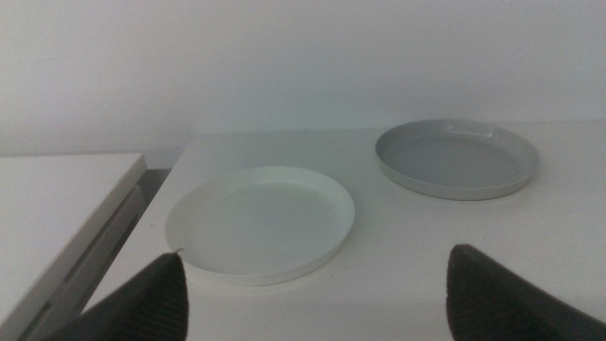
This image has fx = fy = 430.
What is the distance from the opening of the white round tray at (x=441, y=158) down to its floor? Roughly 1.6 cm.
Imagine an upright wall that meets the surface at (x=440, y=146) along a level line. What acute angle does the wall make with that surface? Roughly 89°.
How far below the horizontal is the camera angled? Roughly 29°.
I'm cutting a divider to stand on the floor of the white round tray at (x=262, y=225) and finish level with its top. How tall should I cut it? Roughly 1.6 cm.
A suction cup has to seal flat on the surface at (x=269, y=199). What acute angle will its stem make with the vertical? Roughly 1°.
